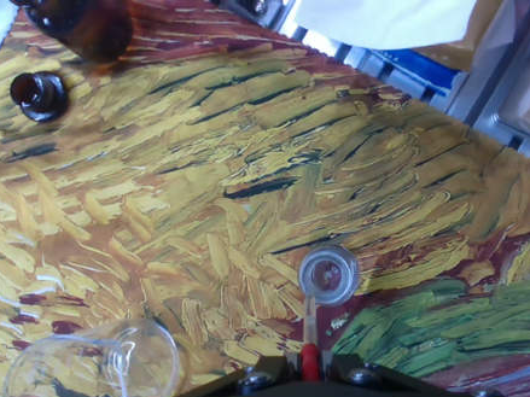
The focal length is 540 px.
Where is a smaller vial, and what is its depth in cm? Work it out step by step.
Location: (330, 272)
Edges: (298, 276), (359, 276)
Size in pixels = 359 - 298 = 61 px
Actual size ~ 4.2 cm
Depth = focal length * actual size / size in pixels = 540 * 4.2 / 61 = 37.2 cm
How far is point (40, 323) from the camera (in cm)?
47.2
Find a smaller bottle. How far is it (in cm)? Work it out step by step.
Location: (38, 89)
Edges: (36, 73), (42, 121)
Size in pixels = sqrt((42 - 36)**2 + (121 - 73)**2) = 48 px
Actual size ~ 4.0 cm
Depth = focal length * actual size / size in pixels = 540 * 4.0 / 48 = 45.0 cm
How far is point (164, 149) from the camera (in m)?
0.467
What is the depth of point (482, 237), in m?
0.435
